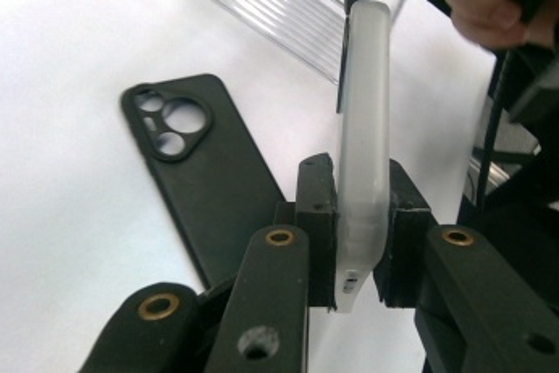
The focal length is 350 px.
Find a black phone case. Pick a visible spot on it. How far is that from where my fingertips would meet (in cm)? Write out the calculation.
Where the fingertips would meet: at (341, 185), depth ≈ 11.2 cm
Black phone case: at (215, 183), depth ≈ 24.0 cm
Ahead = object depth - fingertip depth = 24.0 - 11.2 = 12.8 cm
Right of the fingertips ≈ -7.5 cm
Down from the fingertips ≈ 0.1 cm
Distance = sqrt(ahead^2 + right^2 + down^2) = sqrt(12.8^2 + (-7.5)^2 + 0.1^2) = 14.8 cm
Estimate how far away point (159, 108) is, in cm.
24.5
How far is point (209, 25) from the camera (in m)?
0.306
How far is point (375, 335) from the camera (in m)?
0.257
